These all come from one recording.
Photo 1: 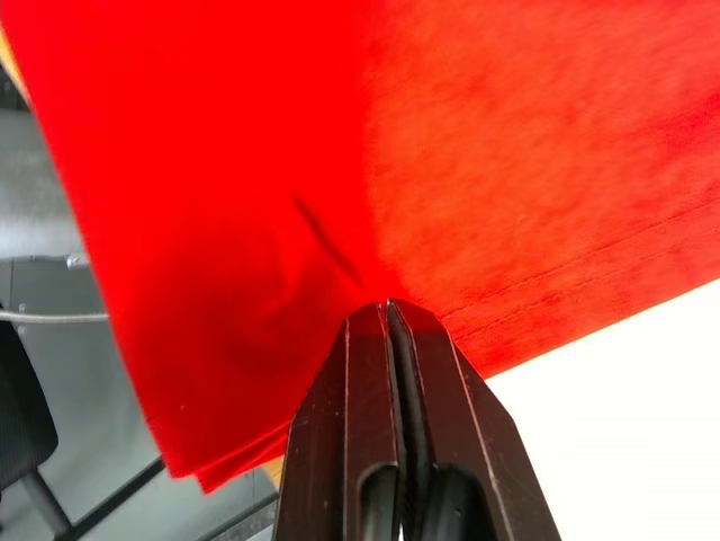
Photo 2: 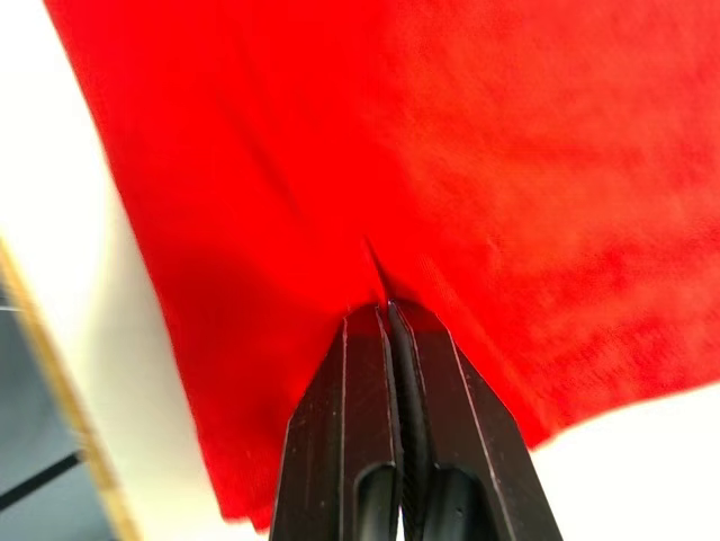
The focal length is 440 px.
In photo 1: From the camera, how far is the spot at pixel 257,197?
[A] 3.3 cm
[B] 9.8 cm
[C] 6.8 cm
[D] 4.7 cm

[B] 9.8 cm

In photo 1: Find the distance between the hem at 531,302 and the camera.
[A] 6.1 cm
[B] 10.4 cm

[B] 10.4 cm

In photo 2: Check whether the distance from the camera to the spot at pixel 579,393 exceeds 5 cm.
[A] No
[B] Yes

[B] Yes

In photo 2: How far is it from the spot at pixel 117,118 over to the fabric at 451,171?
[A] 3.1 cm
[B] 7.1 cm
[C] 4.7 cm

[B] 7.1 cm

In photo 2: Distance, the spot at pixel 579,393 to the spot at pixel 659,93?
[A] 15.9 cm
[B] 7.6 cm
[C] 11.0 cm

[B] 7.6 cm

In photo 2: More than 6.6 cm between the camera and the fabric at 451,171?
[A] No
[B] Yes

[B] Yes

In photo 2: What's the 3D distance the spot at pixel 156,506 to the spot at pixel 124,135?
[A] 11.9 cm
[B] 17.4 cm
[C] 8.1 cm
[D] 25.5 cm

[C] 8.1 cm

